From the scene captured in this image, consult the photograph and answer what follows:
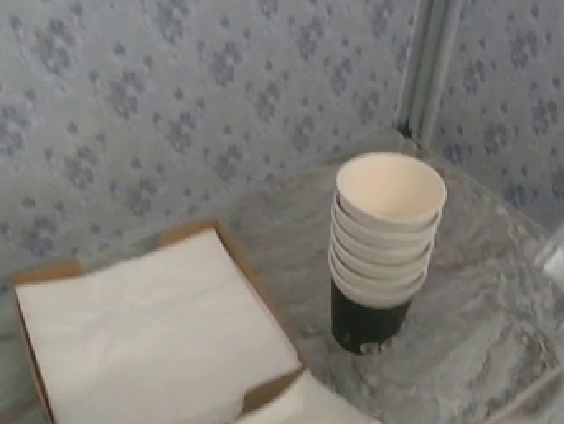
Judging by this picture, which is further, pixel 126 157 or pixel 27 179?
pixel 126 157

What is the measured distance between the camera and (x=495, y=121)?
2.837ft

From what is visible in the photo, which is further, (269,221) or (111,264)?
(269,221)

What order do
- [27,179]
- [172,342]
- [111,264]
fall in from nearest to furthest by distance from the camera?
1. [172,342]
2. [27,179]
3. [111,264]

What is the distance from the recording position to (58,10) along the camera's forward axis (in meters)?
0.578

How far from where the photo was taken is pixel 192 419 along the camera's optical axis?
0.519m

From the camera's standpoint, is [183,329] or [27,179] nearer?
[183,329]

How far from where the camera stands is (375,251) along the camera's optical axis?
0.513 meters

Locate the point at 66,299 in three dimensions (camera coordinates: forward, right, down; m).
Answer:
(0.616, -0.201, 0.083)

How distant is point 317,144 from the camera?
88.4 centimetres

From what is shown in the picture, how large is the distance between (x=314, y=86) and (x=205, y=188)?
0.607 ft

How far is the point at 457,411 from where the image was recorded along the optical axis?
0.580 meters

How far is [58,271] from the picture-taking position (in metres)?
0.636

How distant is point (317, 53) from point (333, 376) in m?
0.393

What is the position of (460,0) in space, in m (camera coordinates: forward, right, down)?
(0.838, 0.230, -0.269)

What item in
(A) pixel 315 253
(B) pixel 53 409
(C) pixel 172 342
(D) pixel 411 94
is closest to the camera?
(B) pixel 53 409

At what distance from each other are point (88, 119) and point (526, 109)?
20.69 inches

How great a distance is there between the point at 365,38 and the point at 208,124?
0.236 metres

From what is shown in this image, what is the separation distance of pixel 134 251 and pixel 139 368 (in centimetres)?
19.4

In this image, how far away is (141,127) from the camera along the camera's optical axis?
0.695 metres

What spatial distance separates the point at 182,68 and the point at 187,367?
30.8 centimetres

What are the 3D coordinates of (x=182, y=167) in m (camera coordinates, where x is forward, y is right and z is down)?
(0.758, -0.113, -0.050)

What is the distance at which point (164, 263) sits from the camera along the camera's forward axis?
2.163 feet
